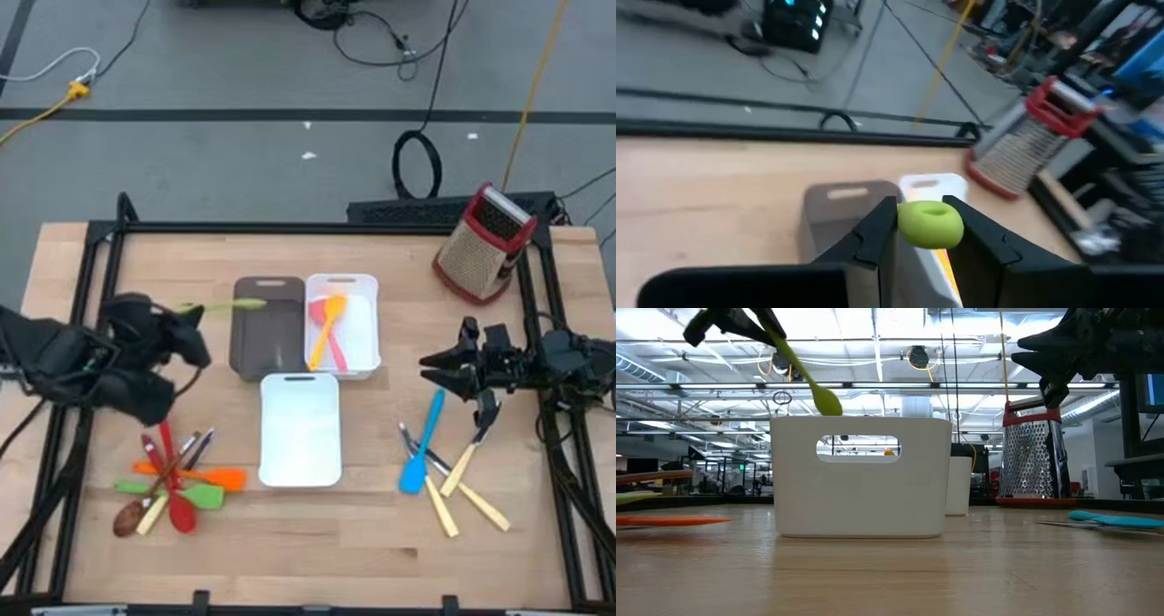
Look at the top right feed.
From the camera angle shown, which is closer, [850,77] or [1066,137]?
[1066,137]

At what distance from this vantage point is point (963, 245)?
0.08 m

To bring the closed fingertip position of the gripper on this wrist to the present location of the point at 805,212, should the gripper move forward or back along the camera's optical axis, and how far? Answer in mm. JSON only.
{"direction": "forward", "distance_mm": 192}

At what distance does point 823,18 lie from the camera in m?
2.23

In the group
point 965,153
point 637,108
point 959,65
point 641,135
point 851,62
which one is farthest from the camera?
point 959,65

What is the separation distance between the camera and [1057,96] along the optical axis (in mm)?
530

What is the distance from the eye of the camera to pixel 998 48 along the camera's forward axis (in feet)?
15.82

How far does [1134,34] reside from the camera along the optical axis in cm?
88.9

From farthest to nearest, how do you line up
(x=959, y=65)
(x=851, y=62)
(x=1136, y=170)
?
(x=959, y=65) > (x=851, y=62) > (x=1136, y=170)

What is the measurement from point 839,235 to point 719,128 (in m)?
0.24

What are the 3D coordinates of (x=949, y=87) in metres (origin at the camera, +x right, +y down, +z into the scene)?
(0.705, -0.865, 3.414)

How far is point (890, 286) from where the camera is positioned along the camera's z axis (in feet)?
0.27

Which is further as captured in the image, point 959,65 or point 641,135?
point 959,65

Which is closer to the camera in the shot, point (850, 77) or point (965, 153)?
point (965, 153)

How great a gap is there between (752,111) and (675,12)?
1.11 meters

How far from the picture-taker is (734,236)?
32.7cm

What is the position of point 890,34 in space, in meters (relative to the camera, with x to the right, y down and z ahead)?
(-0.025, -1.691, 3.792)

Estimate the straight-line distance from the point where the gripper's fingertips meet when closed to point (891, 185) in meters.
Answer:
0.28

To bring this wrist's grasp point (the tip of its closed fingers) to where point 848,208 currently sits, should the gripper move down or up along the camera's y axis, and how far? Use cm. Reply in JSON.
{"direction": "down", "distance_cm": 5.5}

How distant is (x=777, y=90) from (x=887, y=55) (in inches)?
64.53

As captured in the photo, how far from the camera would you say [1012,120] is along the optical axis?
58.1 centimetres

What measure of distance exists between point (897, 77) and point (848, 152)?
8.431 feet

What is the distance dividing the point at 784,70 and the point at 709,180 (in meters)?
1.99

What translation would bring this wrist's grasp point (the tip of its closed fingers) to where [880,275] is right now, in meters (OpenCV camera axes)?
(-0.013, 0.007, -0.048)

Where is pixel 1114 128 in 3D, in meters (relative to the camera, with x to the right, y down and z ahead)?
(0.752, -0.096, 0.930)

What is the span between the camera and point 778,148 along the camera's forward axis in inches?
17.56

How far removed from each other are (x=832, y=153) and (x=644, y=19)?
7.422ft
